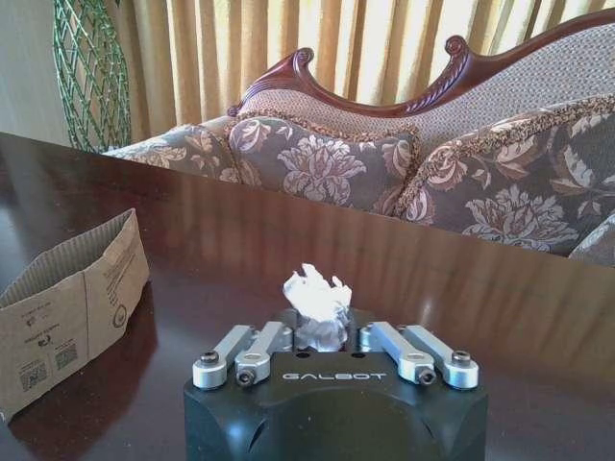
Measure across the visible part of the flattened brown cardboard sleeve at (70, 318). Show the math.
True size ≈ 5.9 cm
Edges: (30, 263), (98, 355)
Apparent size = √((98 − 30)² + (355 − 263)²) = 114 px
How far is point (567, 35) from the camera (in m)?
1.159
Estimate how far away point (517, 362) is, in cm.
21.5
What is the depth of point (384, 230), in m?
0.347
